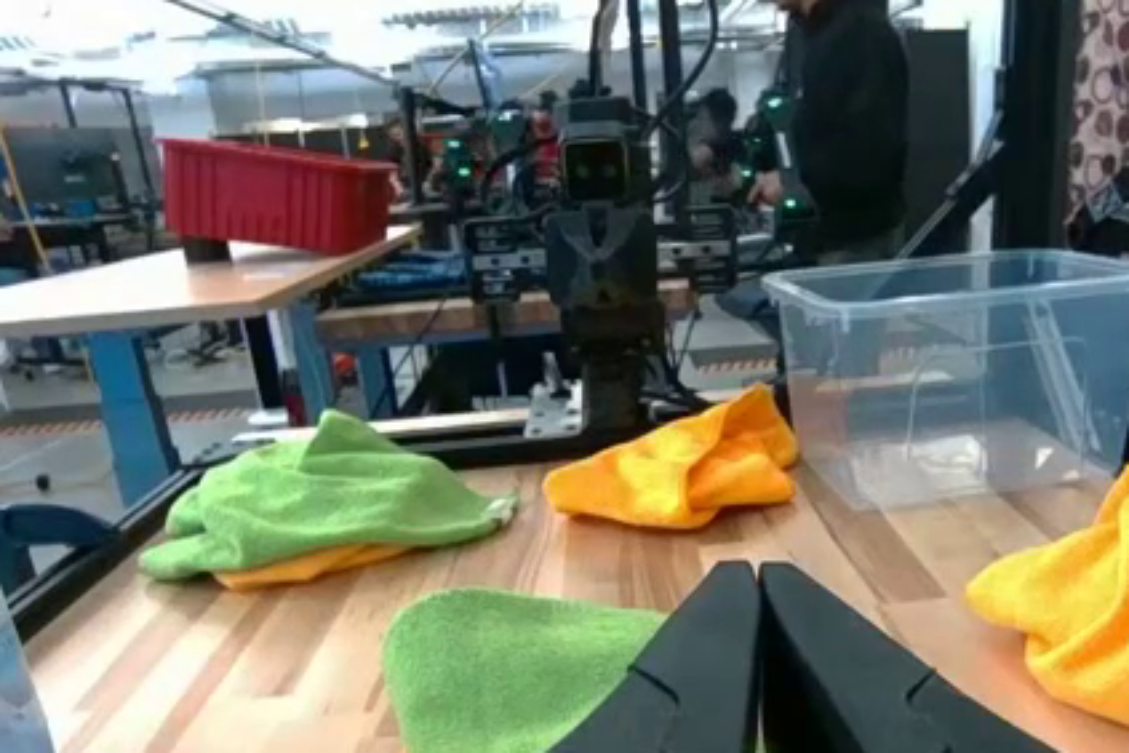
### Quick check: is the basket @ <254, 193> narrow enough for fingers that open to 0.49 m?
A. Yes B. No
A

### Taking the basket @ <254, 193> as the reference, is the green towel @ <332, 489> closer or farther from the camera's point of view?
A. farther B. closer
B

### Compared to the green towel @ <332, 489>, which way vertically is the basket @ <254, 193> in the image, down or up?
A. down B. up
B

